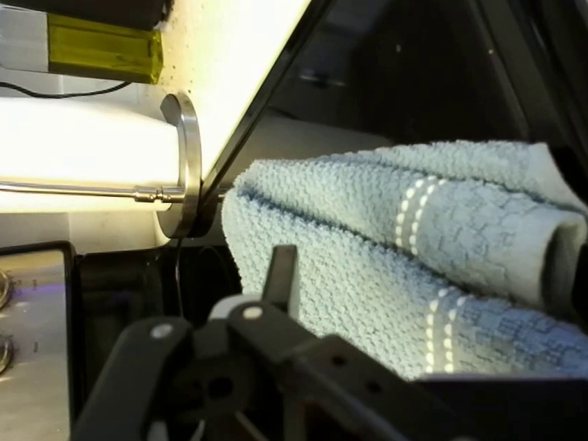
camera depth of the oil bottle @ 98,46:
682 millimetres
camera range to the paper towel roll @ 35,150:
511 millimetres
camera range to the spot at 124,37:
698 millimetres
